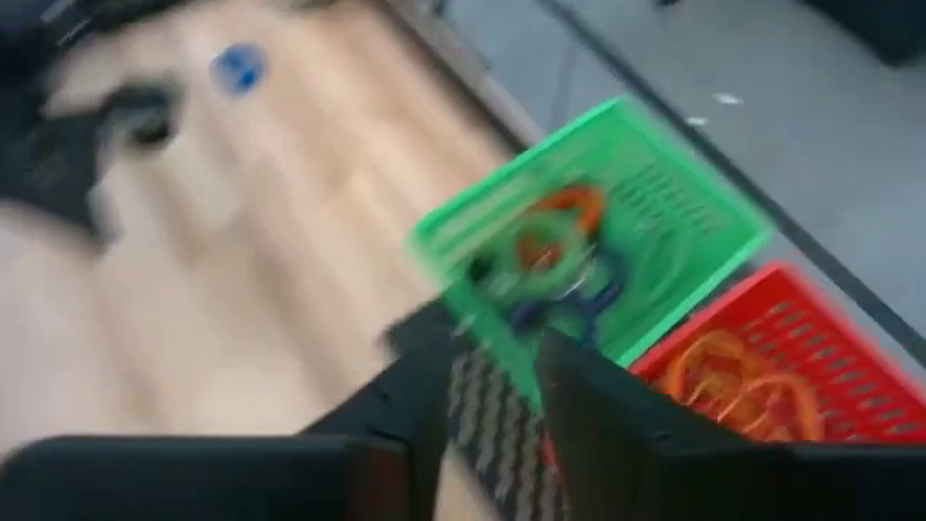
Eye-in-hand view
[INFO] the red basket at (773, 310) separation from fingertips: 20.0 cm
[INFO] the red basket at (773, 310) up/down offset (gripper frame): 5.1 cm down
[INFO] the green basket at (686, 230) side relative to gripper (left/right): right
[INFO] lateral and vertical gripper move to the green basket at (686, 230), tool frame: 12.1 cm right, 2.1 cm down
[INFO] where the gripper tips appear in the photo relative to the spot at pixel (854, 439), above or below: above
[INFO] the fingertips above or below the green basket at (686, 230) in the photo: below
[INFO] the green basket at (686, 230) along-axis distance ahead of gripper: 16.4 cm
